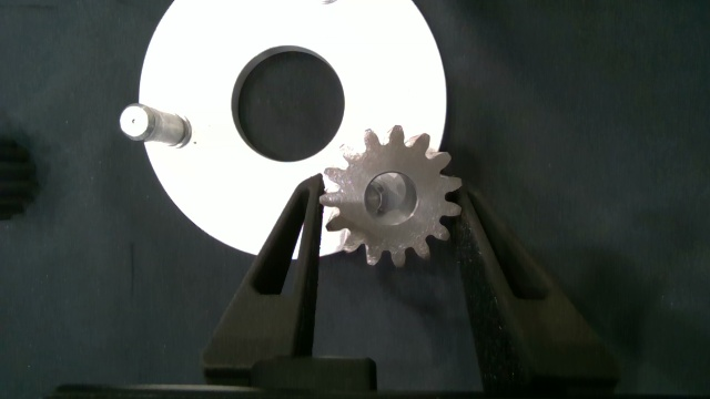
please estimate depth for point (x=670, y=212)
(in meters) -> 0.157
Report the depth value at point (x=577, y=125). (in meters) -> 0.157
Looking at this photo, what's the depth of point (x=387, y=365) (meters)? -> 0.169
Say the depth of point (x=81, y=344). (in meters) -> 0.178
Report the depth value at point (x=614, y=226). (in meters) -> 0.159
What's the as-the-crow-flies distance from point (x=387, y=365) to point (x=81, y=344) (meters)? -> 0.152
